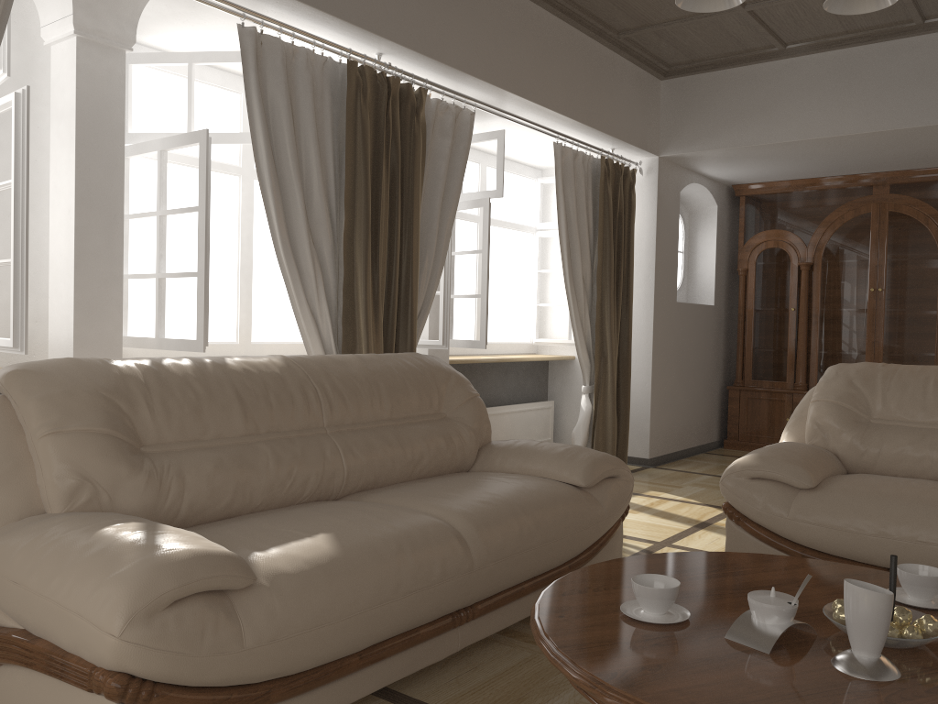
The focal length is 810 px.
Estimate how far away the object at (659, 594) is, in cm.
178.0
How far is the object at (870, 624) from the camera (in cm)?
151.9
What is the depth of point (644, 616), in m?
1.771
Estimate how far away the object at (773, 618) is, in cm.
166.2
